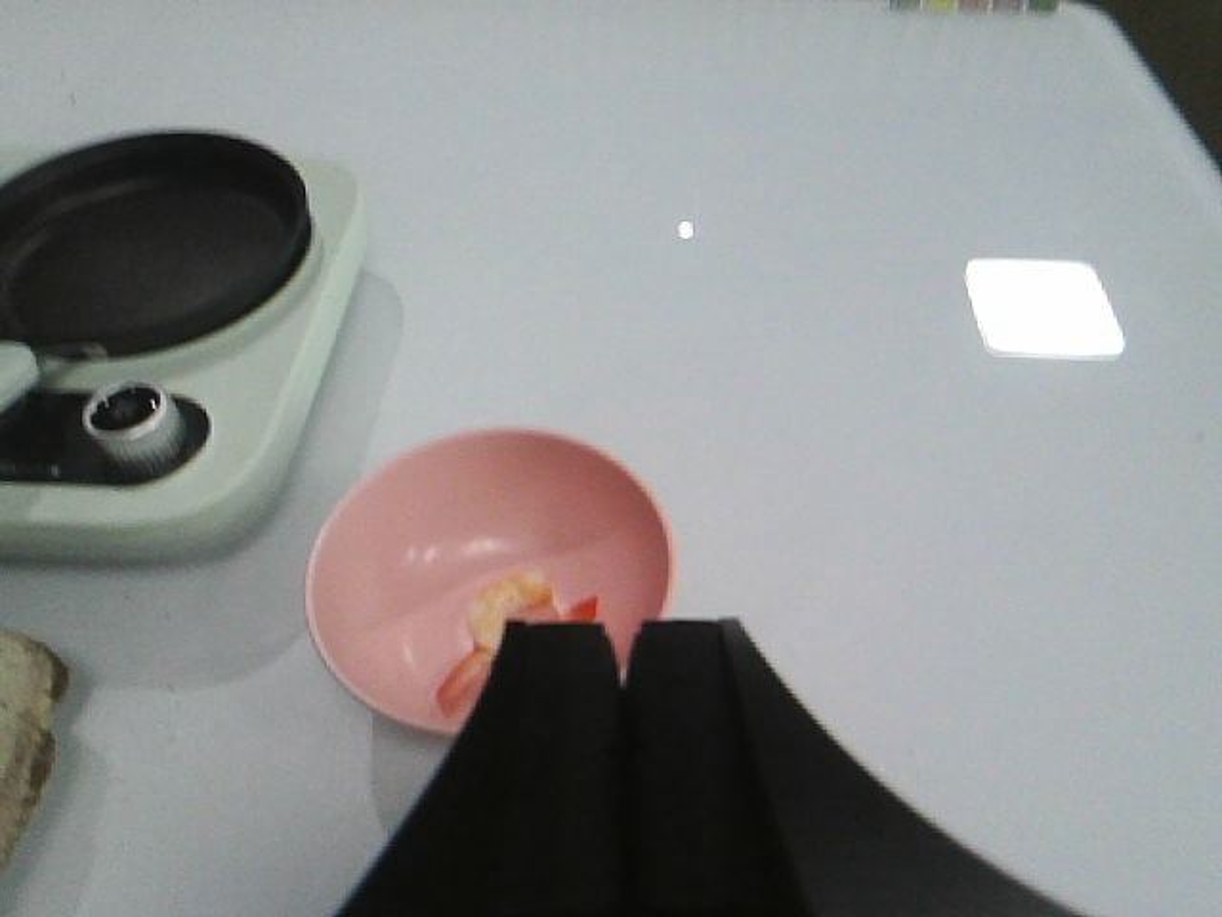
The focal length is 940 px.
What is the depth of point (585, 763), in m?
0.089
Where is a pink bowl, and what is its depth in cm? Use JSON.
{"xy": [468, 511], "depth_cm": 39.9}
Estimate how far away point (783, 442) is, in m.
0.465
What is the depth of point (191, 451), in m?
0.381
